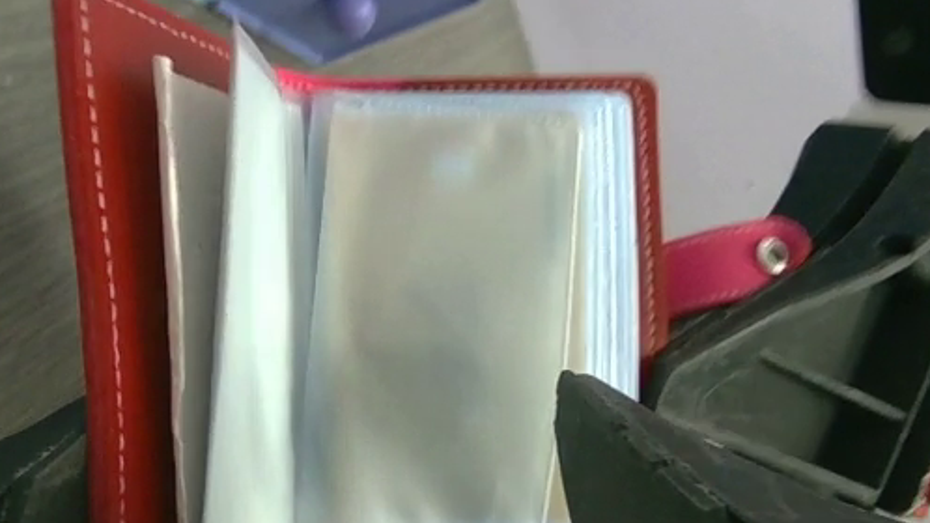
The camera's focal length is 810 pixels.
Distance from the fingertips to the red card holder seen at (120, 30): seven centimetres.
